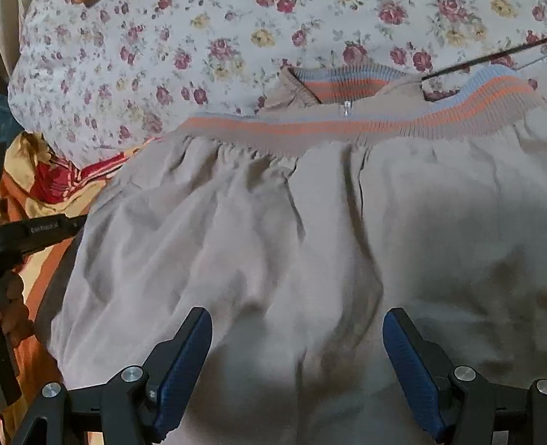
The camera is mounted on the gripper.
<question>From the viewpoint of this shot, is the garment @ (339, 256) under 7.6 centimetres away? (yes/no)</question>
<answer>no</answer>
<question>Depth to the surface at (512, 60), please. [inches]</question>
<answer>7.4</answer>
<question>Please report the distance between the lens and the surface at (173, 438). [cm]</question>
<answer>9.4</answer>
